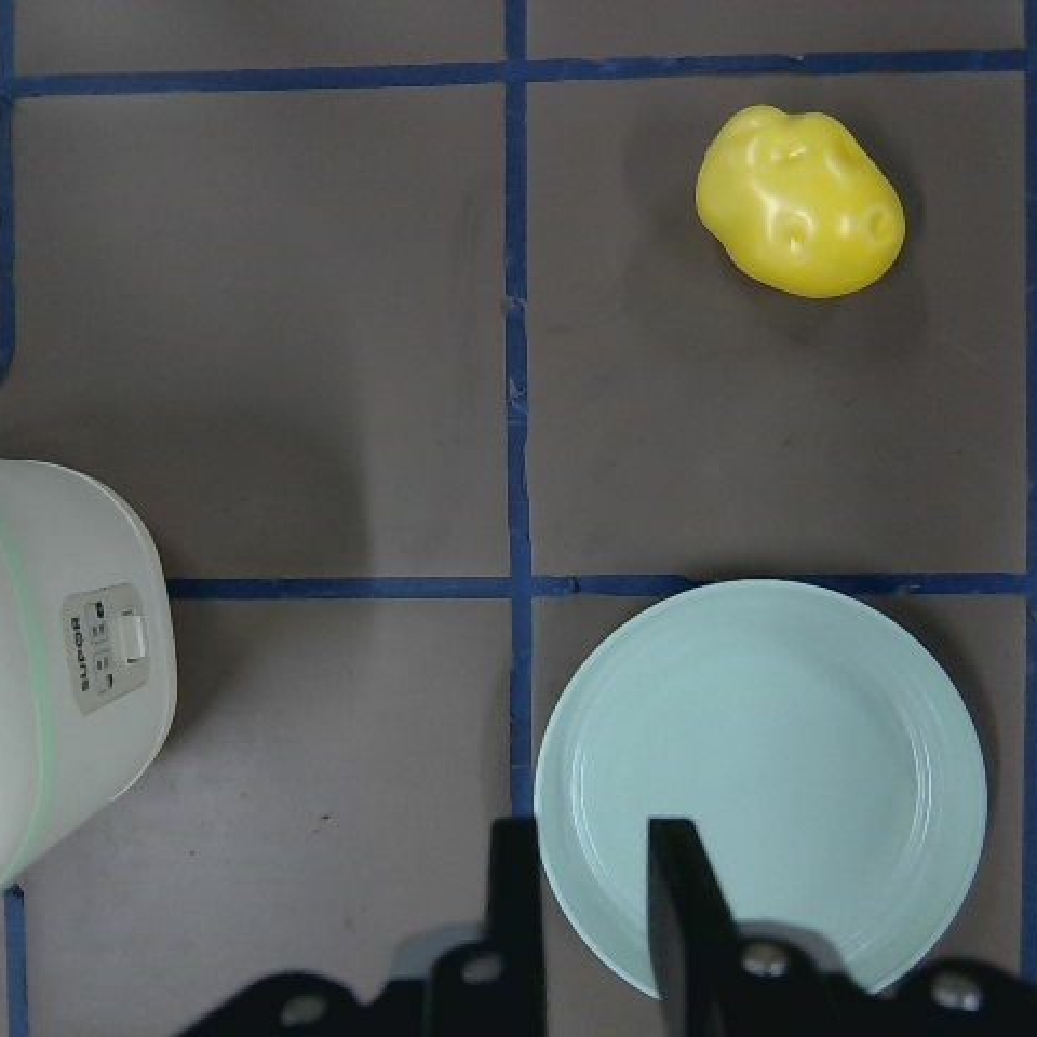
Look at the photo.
**To grasp the yellow toy, what opening width is needed? Tell me briefly.**
About 94 mm, judging by the image.

**I want to know how far the yellow toy is from the camera. Tell me briefly.**
Looks like 419 mm.

